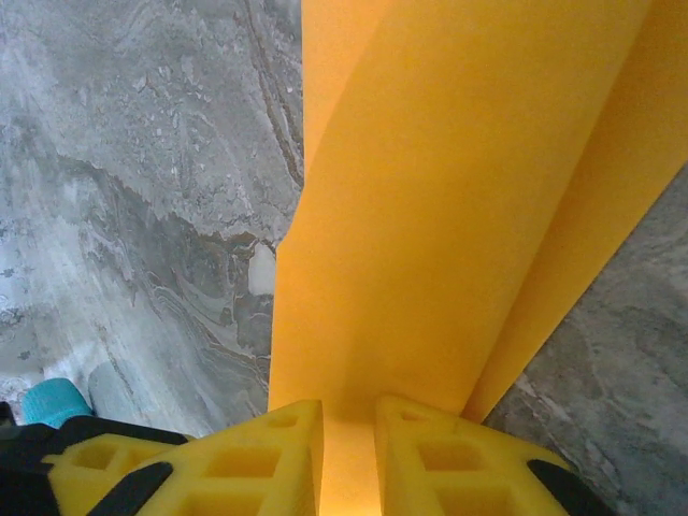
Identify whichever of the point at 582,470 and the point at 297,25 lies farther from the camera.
the point at 297,25
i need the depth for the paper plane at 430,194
2.9 inches
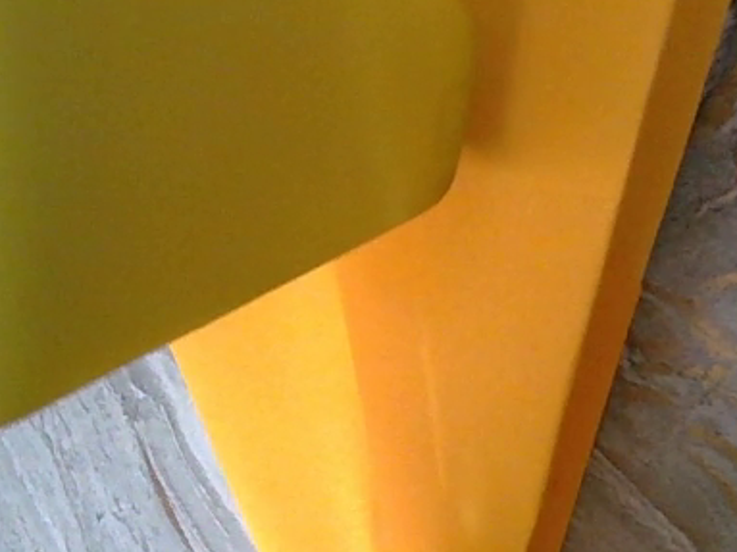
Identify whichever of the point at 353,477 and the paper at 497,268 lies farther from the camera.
the point at 353,477
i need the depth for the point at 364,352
3.6 inches
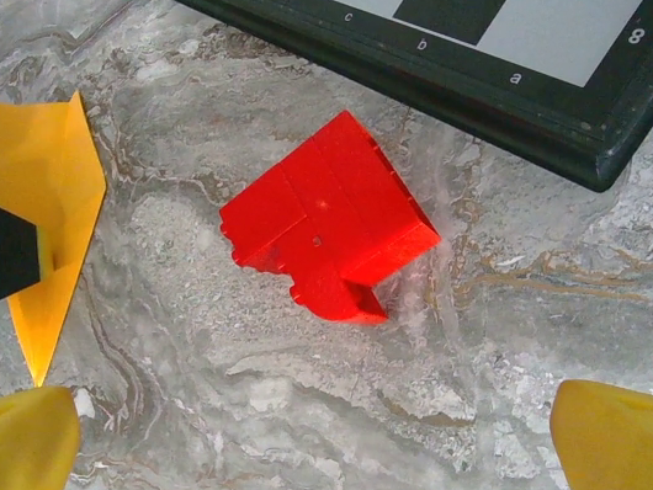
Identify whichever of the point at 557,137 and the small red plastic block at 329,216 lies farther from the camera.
the small red plastic block at 329,216
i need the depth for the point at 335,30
8.1 inches
